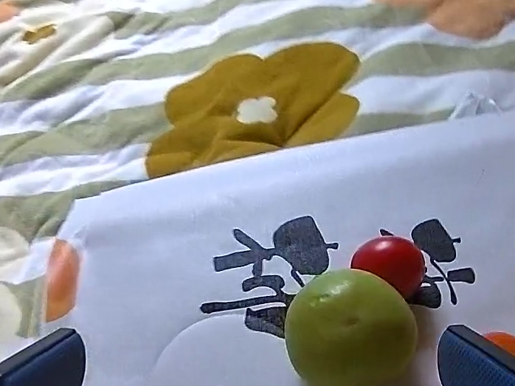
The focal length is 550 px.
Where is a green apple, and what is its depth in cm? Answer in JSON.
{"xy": [350, 332], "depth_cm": 19.6}
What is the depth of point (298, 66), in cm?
69.8
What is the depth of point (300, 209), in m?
0.296
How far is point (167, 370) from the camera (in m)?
0.242
